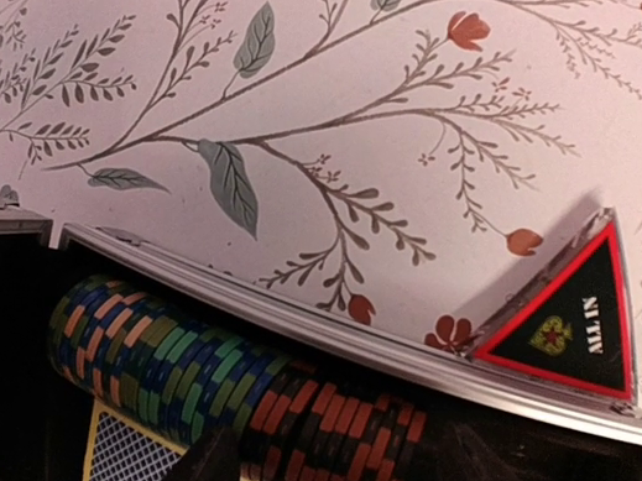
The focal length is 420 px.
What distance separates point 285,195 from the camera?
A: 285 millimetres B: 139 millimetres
B
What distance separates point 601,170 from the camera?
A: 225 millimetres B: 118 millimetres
B
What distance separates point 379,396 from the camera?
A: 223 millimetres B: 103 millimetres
B
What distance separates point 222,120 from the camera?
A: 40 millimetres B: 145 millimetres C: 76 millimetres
B
